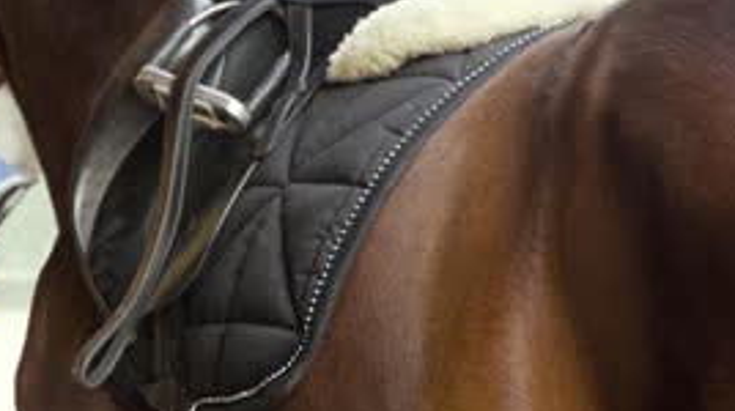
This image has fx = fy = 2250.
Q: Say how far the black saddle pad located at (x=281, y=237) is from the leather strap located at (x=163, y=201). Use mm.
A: 139 millimeters
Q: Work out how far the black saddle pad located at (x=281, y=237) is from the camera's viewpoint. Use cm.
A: 243.4 centimeters
